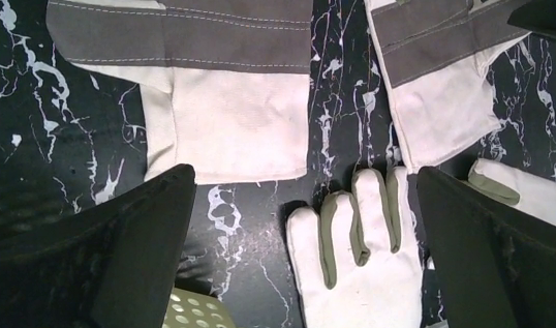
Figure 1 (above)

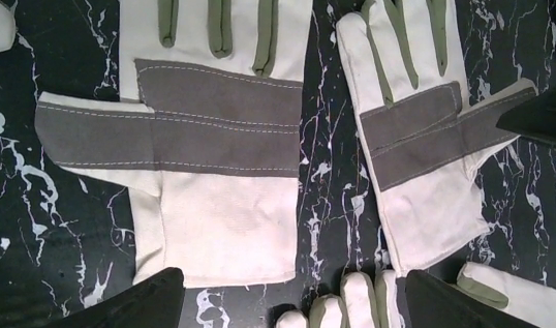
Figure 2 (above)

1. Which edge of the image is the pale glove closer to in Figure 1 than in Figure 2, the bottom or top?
top
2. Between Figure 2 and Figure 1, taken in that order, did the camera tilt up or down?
down
